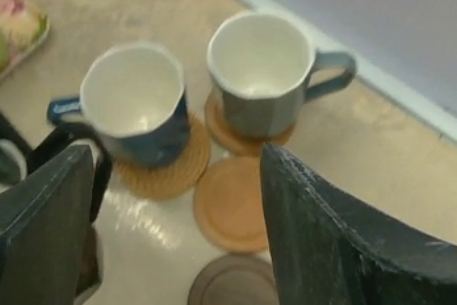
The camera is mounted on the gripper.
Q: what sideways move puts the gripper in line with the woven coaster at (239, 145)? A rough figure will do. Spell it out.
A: Right by fifty-nine millimetres
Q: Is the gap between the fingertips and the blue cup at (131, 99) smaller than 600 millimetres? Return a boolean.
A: True
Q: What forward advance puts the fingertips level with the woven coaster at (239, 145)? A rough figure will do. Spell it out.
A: One hundred ninety-five millimetres
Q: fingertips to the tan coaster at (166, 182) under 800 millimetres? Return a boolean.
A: True
